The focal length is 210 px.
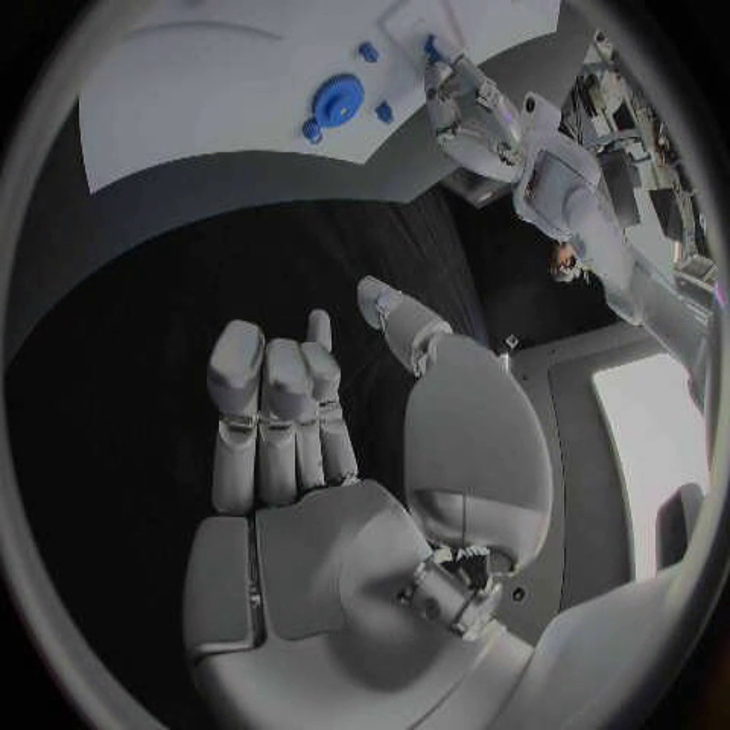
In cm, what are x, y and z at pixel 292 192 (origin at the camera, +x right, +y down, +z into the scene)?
(-11.3, -23.6, 29.3)

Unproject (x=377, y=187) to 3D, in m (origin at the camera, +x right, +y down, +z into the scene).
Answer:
(0.050, -0.369, 0.458)

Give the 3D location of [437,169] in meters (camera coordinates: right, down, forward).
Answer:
(0.240, -0.478, 0.493)

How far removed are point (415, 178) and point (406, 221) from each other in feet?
3.066

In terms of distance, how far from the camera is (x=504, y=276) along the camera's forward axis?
95.95 inches

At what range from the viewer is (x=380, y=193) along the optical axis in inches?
20.10

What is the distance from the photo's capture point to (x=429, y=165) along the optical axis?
1.461 ft

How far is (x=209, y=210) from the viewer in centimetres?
20.0

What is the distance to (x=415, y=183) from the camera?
0.545 meters

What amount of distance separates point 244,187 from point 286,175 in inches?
2.64

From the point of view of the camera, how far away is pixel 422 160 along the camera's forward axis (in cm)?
40.3

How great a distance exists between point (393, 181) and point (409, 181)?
0.093m

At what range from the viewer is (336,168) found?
0.964 feet

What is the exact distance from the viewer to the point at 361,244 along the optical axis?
95.7cm

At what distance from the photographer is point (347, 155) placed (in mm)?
271
